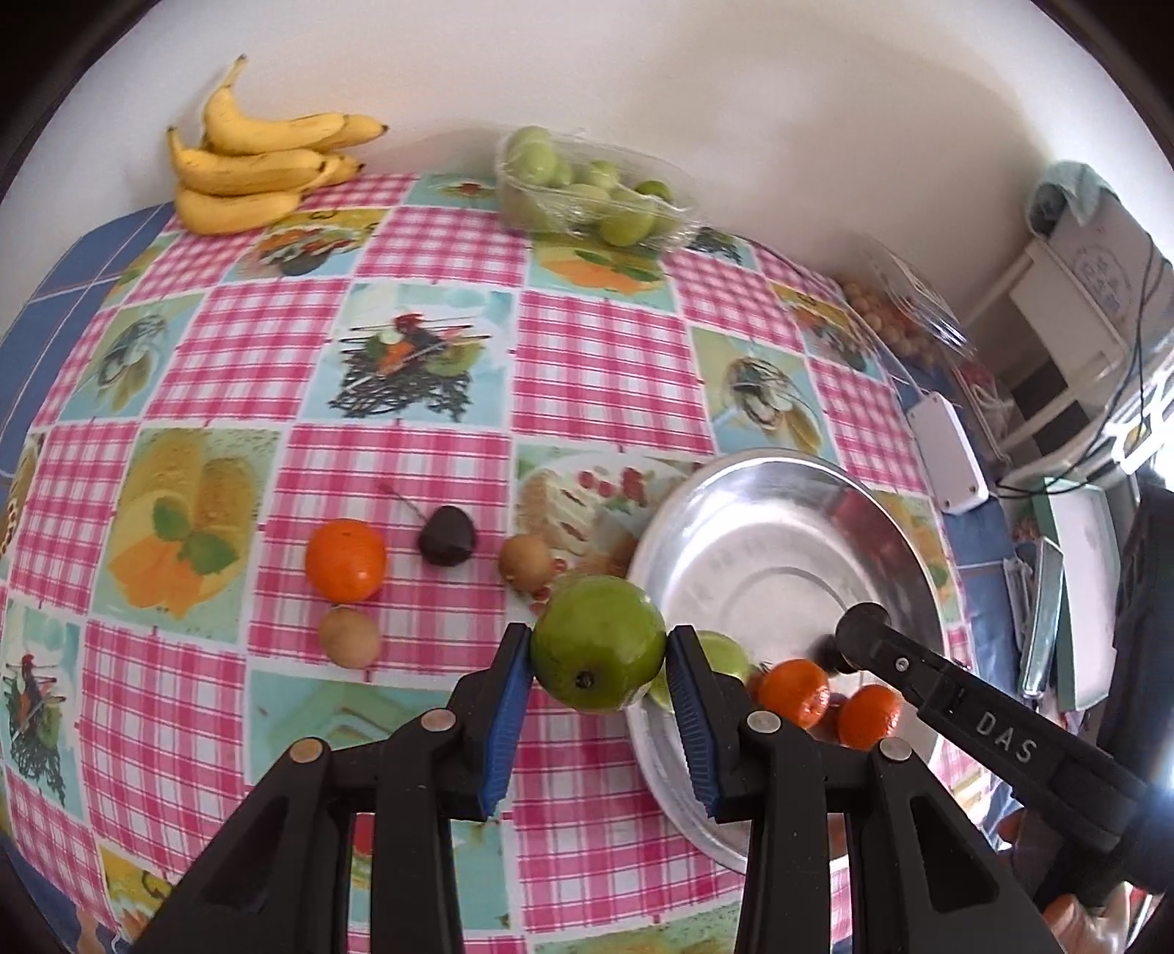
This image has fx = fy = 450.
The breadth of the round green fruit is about 3.4 cm.
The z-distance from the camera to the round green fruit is 10.2 cm.
